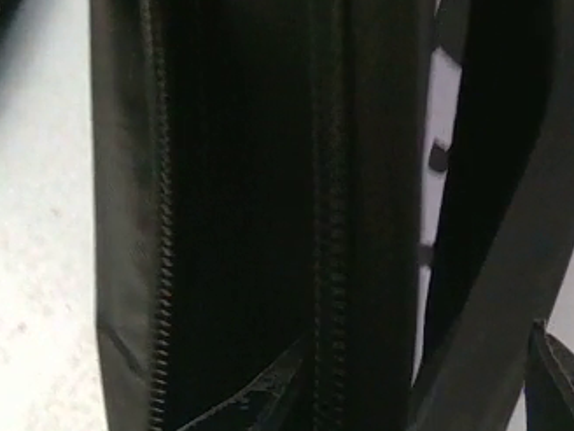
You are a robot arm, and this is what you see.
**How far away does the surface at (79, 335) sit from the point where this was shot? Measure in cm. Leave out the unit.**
26.8

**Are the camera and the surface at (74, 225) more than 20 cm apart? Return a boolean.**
True

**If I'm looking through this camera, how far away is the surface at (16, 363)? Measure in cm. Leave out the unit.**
27.1

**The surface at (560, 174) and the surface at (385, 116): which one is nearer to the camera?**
surface at (385, 116)

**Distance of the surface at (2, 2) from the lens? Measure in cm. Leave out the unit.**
24.7

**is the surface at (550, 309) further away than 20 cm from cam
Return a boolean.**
True

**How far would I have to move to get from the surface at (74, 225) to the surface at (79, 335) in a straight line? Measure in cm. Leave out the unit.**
3.7

